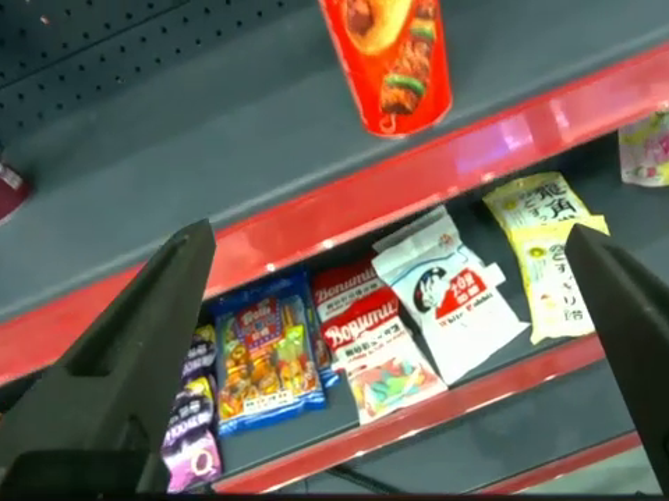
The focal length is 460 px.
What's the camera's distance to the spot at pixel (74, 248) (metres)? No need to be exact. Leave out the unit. 0.36
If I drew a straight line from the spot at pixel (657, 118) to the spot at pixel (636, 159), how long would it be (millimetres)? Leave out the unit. 66
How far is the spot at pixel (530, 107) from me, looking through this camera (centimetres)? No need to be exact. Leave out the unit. 29
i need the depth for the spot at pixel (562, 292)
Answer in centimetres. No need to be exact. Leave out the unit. 61
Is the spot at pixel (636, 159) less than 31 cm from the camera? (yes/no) No.
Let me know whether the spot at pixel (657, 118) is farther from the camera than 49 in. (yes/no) No.
